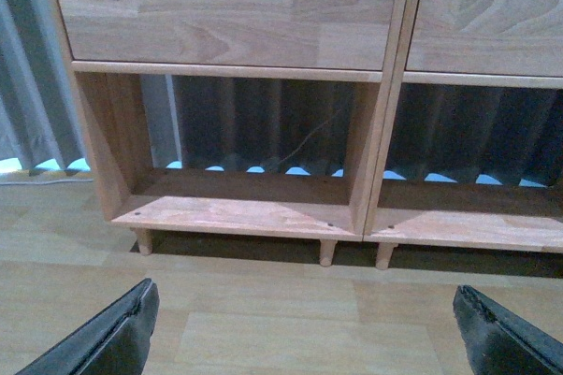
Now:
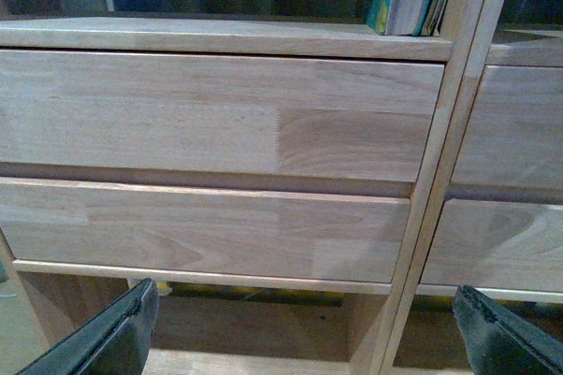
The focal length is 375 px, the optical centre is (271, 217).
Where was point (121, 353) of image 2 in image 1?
on the gripper
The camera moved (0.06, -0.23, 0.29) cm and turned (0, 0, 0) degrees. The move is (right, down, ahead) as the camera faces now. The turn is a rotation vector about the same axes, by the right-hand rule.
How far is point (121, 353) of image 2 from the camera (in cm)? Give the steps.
In image 1: it moves with the camera, so can't triangulate
Estimated depth: about 8.1 cm
